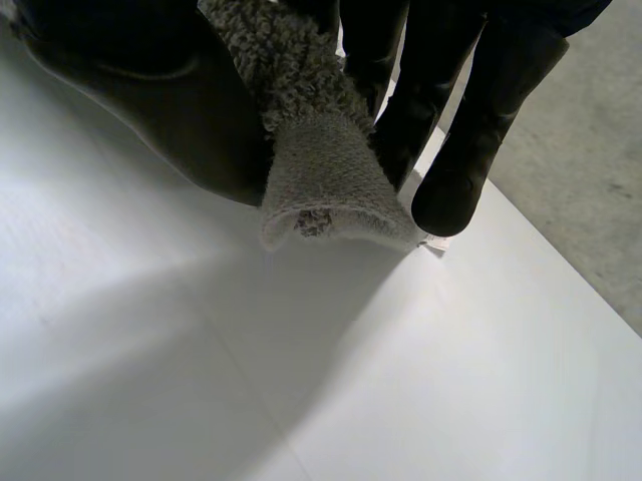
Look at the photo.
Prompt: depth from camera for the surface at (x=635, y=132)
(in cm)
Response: ~48.7 cm

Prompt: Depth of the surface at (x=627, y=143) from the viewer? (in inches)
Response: ~19.4 in

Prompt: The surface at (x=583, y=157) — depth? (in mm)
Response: ~523 mm

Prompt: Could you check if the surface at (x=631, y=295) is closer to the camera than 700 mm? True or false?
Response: true

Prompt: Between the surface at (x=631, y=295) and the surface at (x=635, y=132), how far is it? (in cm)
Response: ~21.2 cm

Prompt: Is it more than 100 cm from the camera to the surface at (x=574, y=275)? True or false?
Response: false

